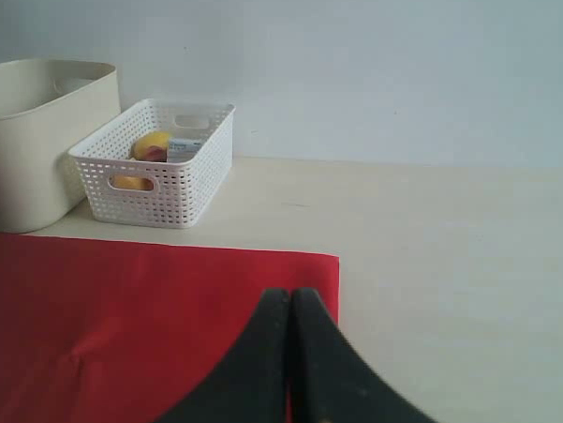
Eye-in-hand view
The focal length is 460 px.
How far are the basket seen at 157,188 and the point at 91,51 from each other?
Somewhere around 0.289 metres.
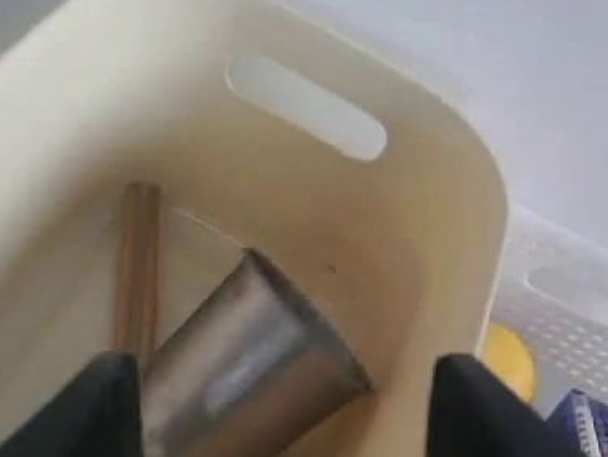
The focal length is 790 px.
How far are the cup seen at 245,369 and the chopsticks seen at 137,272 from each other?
Somewhere around 0.116 metres.
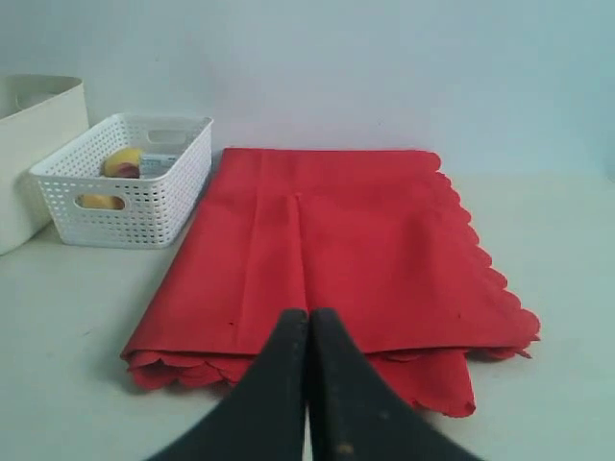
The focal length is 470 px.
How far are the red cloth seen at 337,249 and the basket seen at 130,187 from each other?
Somewhere around 0.223 metres.
